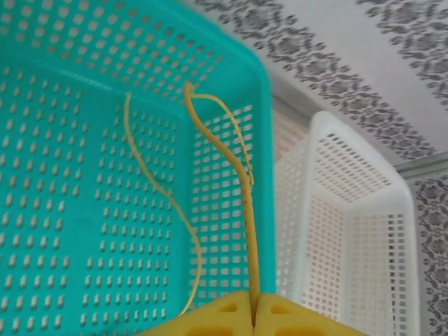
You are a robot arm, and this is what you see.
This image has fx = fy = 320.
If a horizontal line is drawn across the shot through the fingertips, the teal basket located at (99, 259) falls above it.
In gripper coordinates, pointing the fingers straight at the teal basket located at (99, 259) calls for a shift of 135 mm to the left and 100 mm down.
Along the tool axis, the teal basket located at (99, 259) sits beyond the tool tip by 150 mm.
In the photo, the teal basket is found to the left of the gripper.
